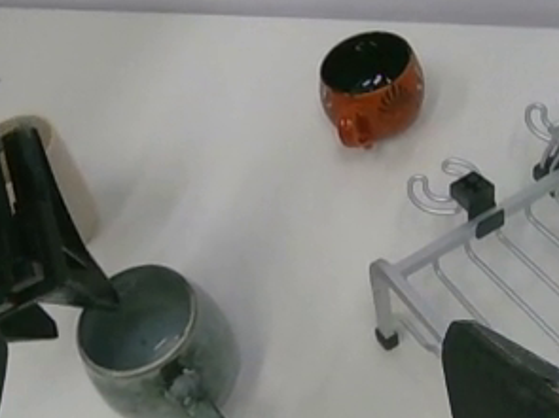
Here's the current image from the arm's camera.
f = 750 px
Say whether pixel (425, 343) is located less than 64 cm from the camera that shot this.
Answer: yep
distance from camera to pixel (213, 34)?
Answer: 75.8 cm
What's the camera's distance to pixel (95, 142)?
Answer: 70.3 cm
